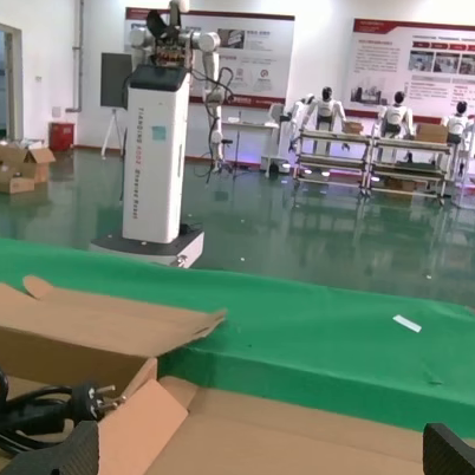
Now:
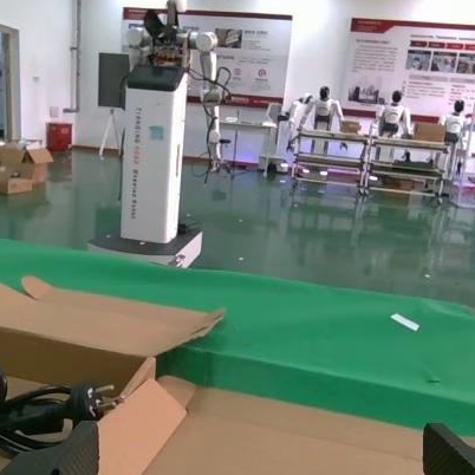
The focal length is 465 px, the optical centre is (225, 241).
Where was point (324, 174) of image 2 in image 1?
[326, 174]
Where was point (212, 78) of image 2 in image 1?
[214, 78]
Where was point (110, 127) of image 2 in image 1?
[112, 126]
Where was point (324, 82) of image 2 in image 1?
[326, 82]
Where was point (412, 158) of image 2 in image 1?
[415, 159]
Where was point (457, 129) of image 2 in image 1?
[460, 130]
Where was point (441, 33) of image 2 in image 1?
[444, 34]
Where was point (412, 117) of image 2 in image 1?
[415, 118]
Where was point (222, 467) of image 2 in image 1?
[223, 468]
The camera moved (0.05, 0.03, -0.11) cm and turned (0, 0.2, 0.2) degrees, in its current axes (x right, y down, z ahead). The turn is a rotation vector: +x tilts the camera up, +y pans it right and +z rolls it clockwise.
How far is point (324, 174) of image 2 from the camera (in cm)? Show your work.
Same point in image 1: (326, 174)
Lens distortion: small
With the camera's turn undone = (326, 174) rotated by (0, -0.2, -0.2) degrees = (324, 174)
Parallax in x = 324 - 324 = 0 px, too small to triangulate
Depth by eye ≈ 596.7 cm
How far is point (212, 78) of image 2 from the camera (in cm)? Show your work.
Same point in image 1: (214, 78)
Lens distortion: small
With the camera's turn undone = (214, 78) rotated by (0, -0.2, -0.2) degrees = (212, 78)
Parallax in x = 212 - 212 = 0 px, too small to triangulate
Depth by eye ≈ 281.4 cm
